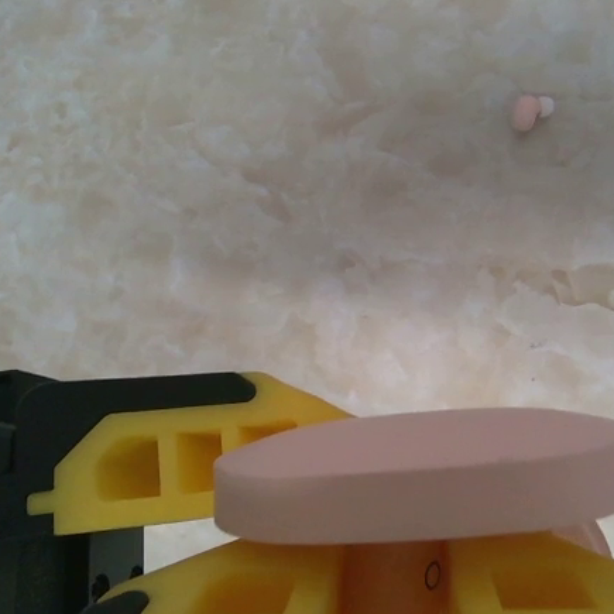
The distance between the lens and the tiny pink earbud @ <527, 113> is 34 cm.
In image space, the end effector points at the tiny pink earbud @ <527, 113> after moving up.
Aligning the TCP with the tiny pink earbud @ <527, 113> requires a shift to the right.
